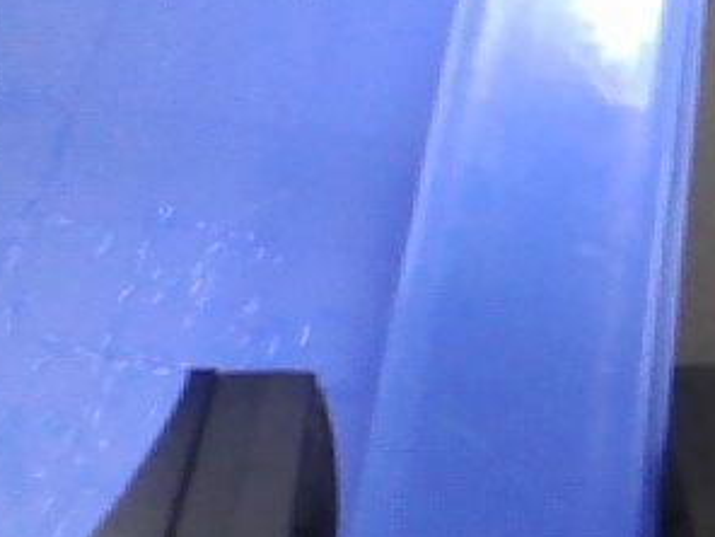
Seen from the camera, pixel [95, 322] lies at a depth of 286 mm.
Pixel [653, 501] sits 98 mm from the camera.
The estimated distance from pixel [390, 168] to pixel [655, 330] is 195 mm.
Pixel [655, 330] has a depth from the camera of 102 mm.
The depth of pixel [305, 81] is 304 mm.
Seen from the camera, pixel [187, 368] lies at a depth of 276 mm.
